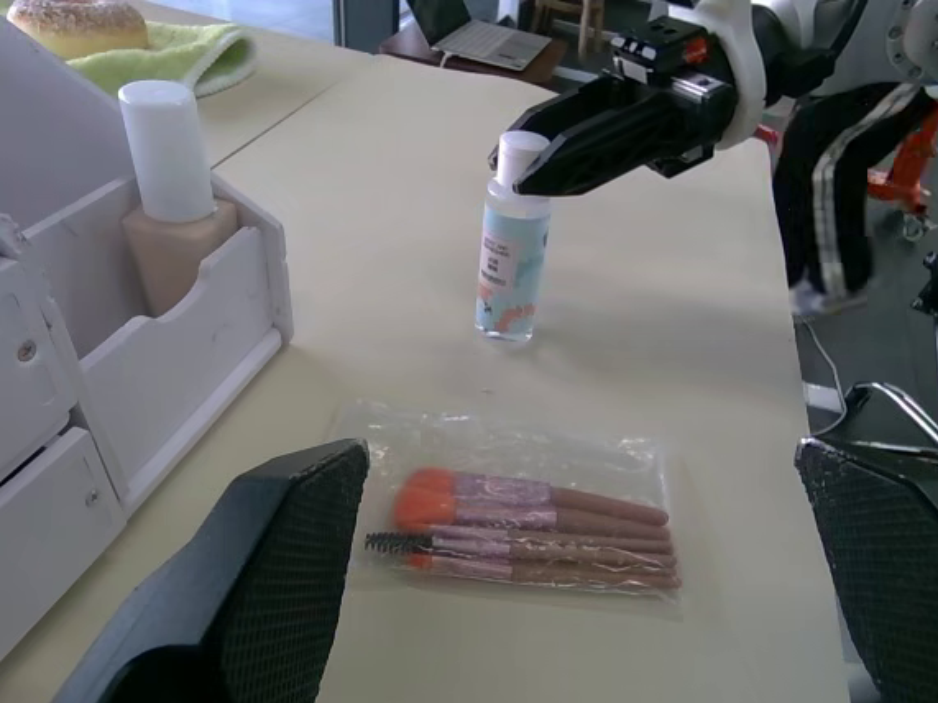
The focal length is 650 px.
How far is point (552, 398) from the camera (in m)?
0.316
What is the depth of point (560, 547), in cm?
24.6
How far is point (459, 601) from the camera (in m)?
0.230
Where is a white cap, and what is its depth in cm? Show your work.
Pixel: (161, 124)
Edge pixels: (131, 158), (202, 143)
Size in the image = √((202 − 131)² + (158 − 143)²) = 73 px
Physical size ≈ 2.5 cm
Depth = focal length × physical size / size in the image = 650 × 2.5 / 73 = 22.3 cm
